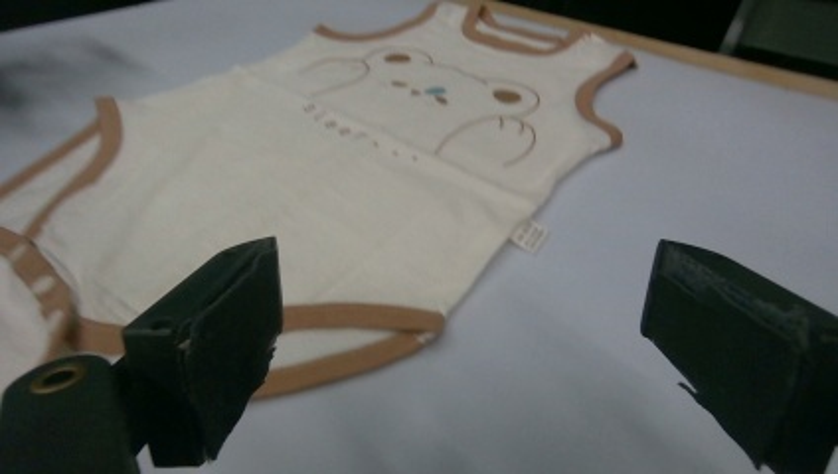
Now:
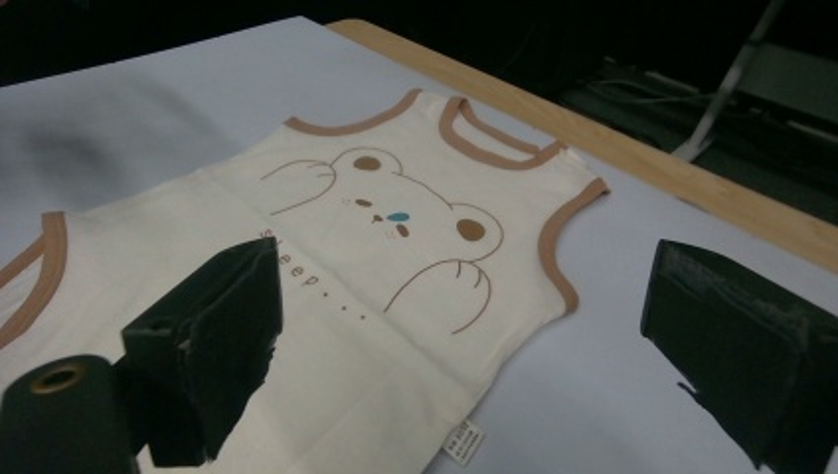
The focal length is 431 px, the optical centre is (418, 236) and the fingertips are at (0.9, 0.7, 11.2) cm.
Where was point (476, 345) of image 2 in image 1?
[529, 171]
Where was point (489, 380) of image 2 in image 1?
[547, 191]
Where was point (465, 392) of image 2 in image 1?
[525, 200]
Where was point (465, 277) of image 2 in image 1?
[508, 127]
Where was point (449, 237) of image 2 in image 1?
[487, 102]
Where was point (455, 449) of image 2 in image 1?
[523, 240]
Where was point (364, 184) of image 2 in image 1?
[398, 72]
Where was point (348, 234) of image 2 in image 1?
[389, 104]
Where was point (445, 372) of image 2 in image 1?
[503, 188]
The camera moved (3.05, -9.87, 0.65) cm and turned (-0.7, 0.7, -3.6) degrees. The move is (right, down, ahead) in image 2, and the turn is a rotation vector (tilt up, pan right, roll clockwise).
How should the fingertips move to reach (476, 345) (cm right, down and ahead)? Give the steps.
Same point in image 1: (529, 171)
Lens distortion: small
With the camera's turn undone = (529, 171) rotated by (0.7, -0.7, 3.6) degrees = (528, 173)
Parallax in y = 173 - 345 = -172 px
Pixels from centre = 173 - 236 = -63 px
Depth = (focal length * move down - pixels from centre * move ahead) / parallax = (431 * (-9.87) - (-63) * 0.65) / (-172) = (-4253.97 - (-40.95)) / (-172) = -4213.02 / (-172) = 24.5 cm
Right of the camera = (x - centre x) * depth / focal length = (476 - 418) * 24.5 / 431 = 3.3 cm
Down from the camera = (y - centre y) * depth / focal length = (345 - 236) * 24.5 / 431 = 6.2 cm
From the fingertips = (right, down, depth) - fingertips = (3.3, 6.2, 24.5) - (0.9, 0.7, 11.2) = (2.4, 5.5, 13.3) cm
Between the fingers? no
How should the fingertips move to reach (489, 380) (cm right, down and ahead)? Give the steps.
Same point in image 1: (547, 191)
Lens distortion: small
With the camera's turn undone = (547, 191) rotated by (0.7, -0.7, 3.6) degrees = (544, 194)
Parallax in y = 194 - 380 = -186 px
Pixels from centre = 194 - 236 = -42 px
Depth = (focal length * move down - pixels from centre * move ahead) / parallax = (431 * (-9.87) - (-42) * 0.65) / (-186) = (-4253.97 - (-27.3)) / (-186) = -4226.67 / (-186) = 22.7 cm
Right of the camera = (x - centre x) * depth / focal length = (489 - 418) * 22.7 / 431 = 3.7 cm
Down from the camera = (y - centre y) * depth / focal length = (380 - 236) * 22.7 / 431 = 7.6 cm
From the fingertips = (right, down, depth) - fingertips = (3.7, 7.6, 22.7) - (0.9, 0.7, 11.2) = (2.8, 6.9, 11.5) cm
Between the fingers? no
